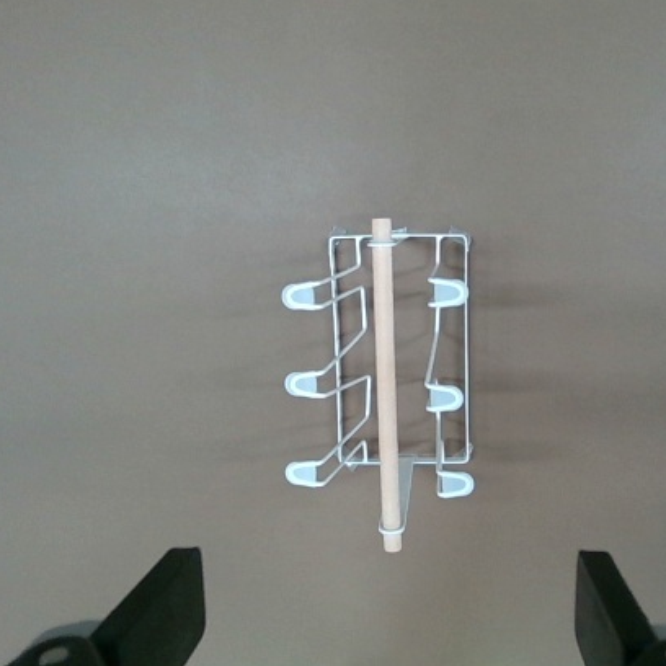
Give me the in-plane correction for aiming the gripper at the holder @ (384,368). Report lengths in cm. left 2.2 centimetres, then up 2.4 centimetres
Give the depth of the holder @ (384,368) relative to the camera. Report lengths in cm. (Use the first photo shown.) roughly 45.3 centimetres
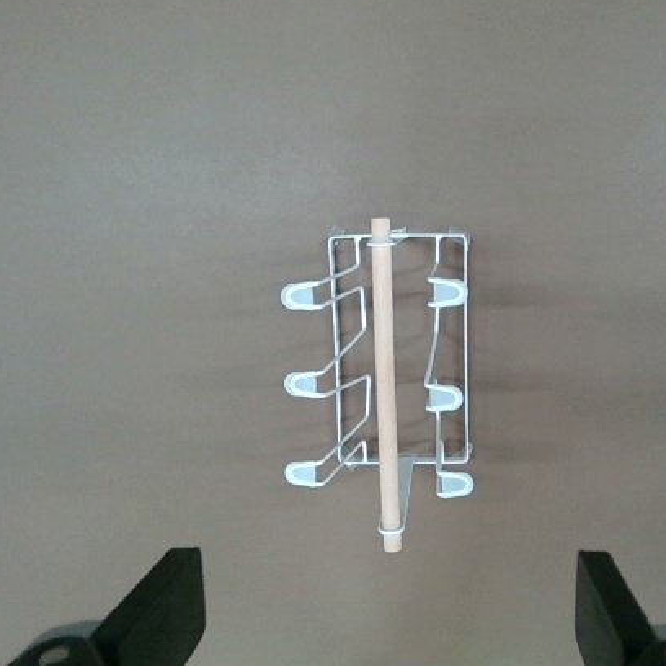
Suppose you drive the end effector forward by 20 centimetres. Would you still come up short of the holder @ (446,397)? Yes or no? yes
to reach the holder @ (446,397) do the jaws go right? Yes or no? yes
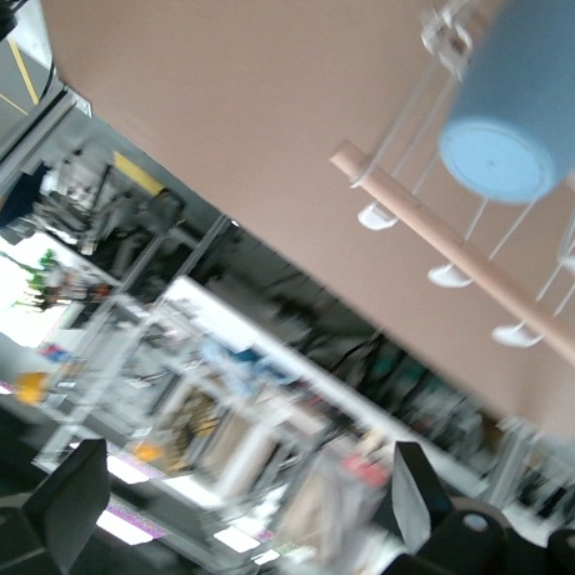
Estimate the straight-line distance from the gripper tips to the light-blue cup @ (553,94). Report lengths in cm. roughly 18.0 centimetres
